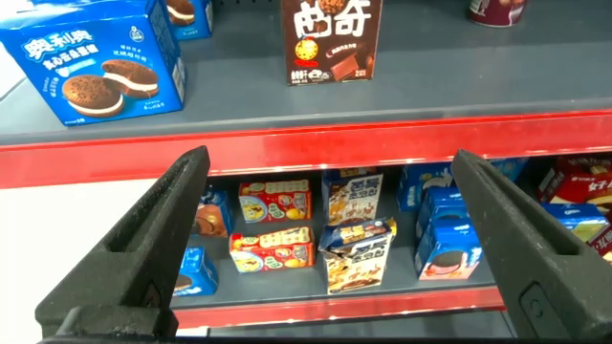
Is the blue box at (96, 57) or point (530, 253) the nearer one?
point (530, 253)

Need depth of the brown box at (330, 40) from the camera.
29.4 cm

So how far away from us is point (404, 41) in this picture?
39.4 cm

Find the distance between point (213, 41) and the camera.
41.7 cm

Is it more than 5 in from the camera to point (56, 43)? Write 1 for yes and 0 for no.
1

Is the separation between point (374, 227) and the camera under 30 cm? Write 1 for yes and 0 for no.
0

